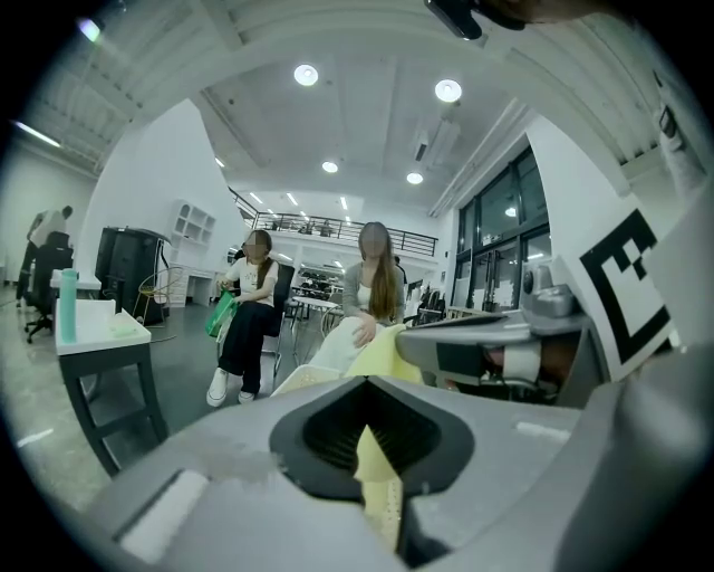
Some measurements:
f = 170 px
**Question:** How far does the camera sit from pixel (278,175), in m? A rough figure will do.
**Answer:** Roughly 5.0 meters.

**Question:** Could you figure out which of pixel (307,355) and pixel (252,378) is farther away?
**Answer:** Pixel (307,355).

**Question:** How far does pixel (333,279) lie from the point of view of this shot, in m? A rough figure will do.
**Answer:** Roughly 5.7 meters.

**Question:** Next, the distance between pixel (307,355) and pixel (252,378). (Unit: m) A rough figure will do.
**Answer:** Roughly 0.9 meters.

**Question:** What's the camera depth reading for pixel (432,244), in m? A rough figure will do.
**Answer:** Roughly 5.8 meters.

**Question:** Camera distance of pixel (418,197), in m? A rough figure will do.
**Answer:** Roughly 5.3 meters.

